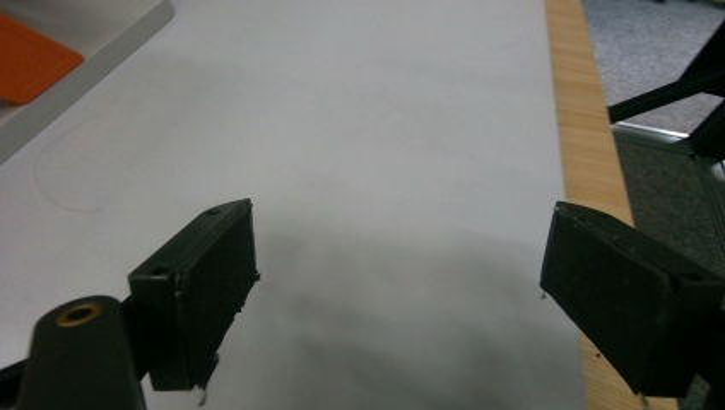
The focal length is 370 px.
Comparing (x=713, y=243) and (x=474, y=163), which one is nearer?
(x=474, y=163)

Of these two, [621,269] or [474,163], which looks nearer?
[621,269]

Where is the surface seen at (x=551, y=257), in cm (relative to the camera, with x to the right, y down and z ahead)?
(4.7, 1.3, 9.3)

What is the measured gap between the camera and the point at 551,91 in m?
0.198

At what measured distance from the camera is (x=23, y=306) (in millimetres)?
117

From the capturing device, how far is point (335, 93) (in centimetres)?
18.9

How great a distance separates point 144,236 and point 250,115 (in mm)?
73

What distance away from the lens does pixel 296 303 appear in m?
0.122

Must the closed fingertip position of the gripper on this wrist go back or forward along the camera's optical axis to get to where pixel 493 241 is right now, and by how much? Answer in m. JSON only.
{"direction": "forward", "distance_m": 0.027}

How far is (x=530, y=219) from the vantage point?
0.480ft

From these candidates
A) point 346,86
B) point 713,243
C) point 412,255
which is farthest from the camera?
point 713,243

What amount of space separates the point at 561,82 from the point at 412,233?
0.170m

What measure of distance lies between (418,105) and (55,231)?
16.0 centimetres

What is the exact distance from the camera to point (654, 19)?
1.569m

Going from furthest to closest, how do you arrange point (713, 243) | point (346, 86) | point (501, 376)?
point (713, 243), point (346, 86), point (501, 376)

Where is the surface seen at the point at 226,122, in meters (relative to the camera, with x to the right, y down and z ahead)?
(-0.063, -0.038, 0.173)

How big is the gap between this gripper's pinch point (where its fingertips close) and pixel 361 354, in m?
0.040

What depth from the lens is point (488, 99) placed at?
19.1cm

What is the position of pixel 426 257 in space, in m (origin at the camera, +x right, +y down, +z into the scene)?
(0.023, 0.019, 0.134)

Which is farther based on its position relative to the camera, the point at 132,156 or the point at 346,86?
the point at 346,86

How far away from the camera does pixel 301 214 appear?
14.3 cm

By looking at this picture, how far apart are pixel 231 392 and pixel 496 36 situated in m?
0.234

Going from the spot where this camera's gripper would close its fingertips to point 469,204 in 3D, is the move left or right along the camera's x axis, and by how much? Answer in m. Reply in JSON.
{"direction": "right", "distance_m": 0.034}

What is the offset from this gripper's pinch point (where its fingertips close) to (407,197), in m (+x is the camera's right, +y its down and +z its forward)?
(0.010, -0.009, 0.038)

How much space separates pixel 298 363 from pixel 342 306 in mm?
22

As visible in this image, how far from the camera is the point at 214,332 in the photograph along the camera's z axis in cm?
7.5

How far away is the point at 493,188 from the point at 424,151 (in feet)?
0.111
